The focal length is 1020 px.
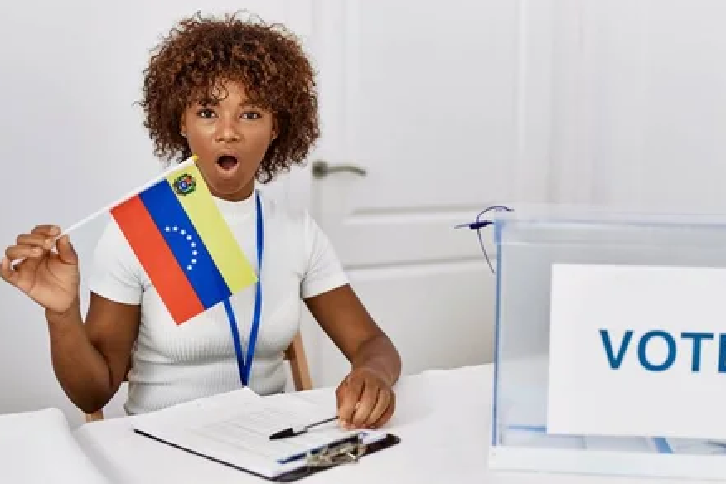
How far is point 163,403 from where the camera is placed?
5.30ft

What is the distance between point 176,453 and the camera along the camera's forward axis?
1.16 metres

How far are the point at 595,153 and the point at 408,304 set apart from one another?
0.73m

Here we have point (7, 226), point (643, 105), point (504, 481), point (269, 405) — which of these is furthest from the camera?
point (643, 105)

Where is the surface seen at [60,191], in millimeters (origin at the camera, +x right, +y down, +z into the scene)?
(-676, -113, 2323)

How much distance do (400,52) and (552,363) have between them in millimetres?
1853

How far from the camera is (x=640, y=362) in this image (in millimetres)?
1082

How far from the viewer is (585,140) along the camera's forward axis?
3.06m

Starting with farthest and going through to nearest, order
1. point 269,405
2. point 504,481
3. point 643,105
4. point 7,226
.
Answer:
point 643,105, point 7,226, point 269,405, point 504,481

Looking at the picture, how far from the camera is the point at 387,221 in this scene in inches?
112

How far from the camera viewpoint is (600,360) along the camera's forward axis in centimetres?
109

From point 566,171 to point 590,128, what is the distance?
154mm

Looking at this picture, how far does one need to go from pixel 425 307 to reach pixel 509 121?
623 mm

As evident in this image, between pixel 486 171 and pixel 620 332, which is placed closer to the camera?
pixel 620 332

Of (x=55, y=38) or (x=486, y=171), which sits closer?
(x=55, y=38)

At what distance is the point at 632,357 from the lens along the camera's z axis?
108cm

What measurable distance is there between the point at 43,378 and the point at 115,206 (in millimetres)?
1264

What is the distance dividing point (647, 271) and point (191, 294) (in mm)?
575

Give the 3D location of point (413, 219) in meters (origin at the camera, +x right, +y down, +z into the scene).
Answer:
(0.14, -0.06, 2.90)

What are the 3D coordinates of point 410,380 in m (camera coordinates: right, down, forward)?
(0.07, 0.20, 1.48)

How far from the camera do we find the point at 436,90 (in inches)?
114

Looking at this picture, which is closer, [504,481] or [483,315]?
[504,481]

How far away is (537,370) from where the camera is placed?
1.10 metres
